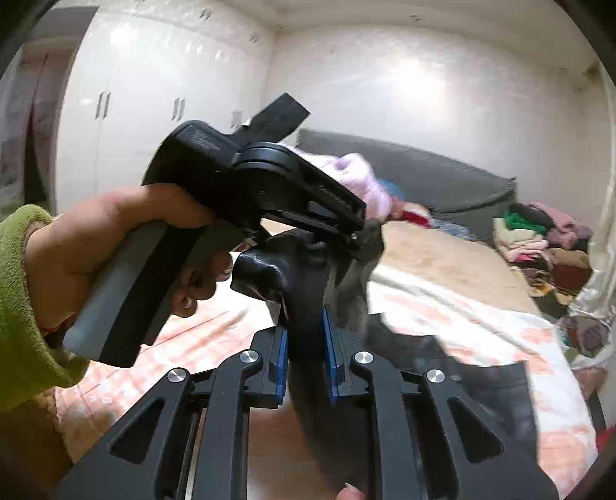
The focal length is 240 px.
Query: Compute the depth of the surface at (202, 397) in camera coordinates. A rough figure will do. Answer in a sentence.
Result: The depth is 6 cm.
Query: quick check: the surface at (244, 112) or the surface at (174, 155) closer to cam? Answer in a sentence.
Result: That's the surface at (174, 155).
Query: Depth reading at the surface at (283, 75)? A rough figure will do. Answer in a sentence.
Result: The camera is 232 cm from the surface at (283, 75).
